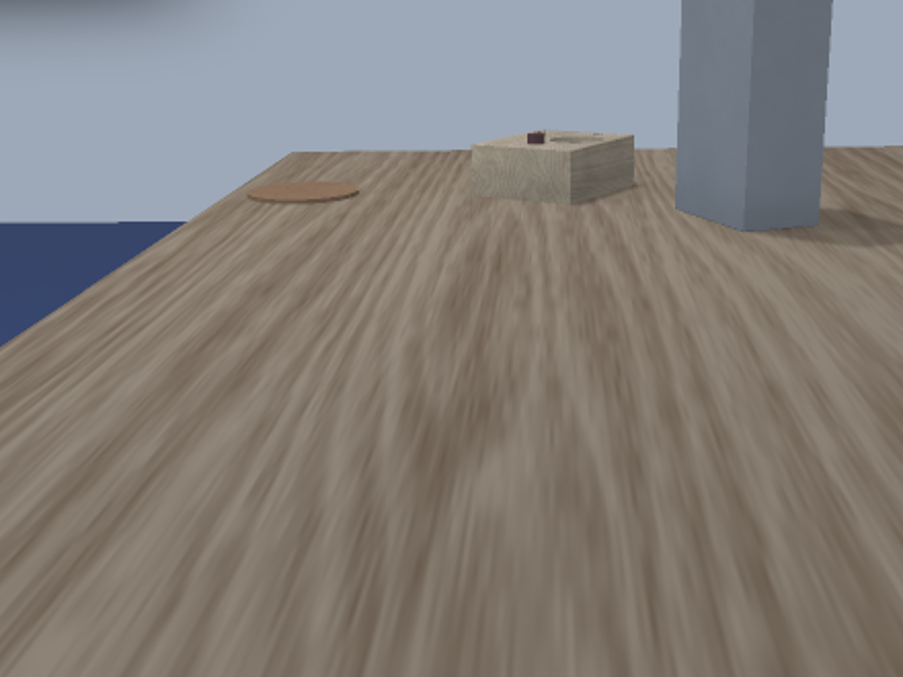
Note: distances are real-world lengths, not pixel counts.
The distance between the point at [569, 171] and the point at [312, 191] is 23 centimeters.
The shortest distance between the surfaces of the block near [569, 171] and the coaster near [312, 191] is 10 centimeters.
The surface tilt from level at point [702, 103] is 90 degrees.
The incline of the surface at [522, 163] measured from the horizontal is 90 degrees.
